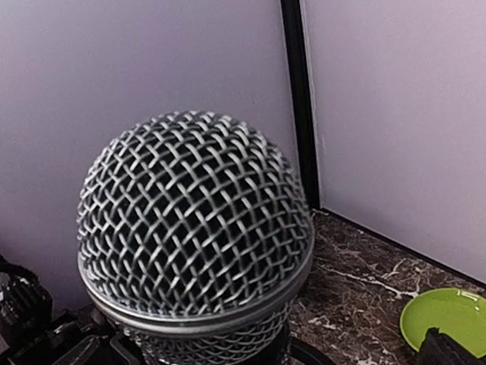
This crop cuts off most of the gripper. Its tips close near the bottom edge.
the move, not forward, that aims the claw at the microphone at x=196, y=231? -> left 12mm and up 50mm
